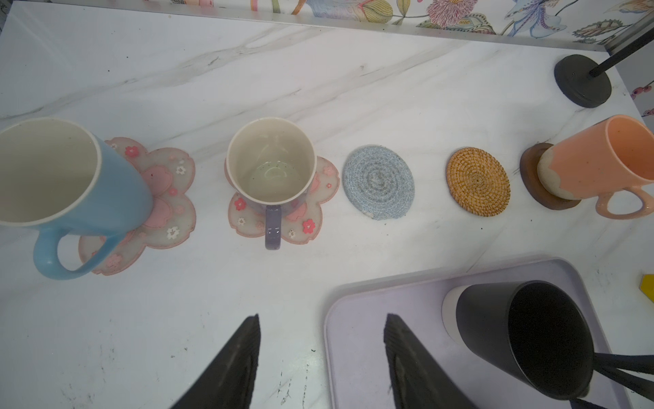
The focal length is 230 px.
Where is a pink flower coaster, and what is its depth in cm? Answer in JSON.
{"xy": [169, 173], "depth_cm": 28.9}
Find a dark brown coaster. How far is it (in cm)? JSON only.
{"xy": [553, 202], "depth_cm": 36.3}
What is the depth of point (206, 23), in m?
0.366
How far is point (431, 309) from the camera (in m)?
0.294
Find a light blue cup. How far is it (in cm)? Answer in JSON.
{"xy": [69, 162], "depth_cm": 21.5}
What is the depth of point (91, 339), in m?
0.233
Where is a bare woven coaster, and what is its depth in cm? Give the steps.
Position in the image: (478, 181)
Endpoints: (468, 147), (487, 216)
Size in pixels = sqrt((487 - 468)^2 + (216 - 147)^2) = 72 px
Actual size: about 10.7 cm
Depth = focal length * actual size / size in pixels = 230 * 10.7 / 72 = 34.2 cm
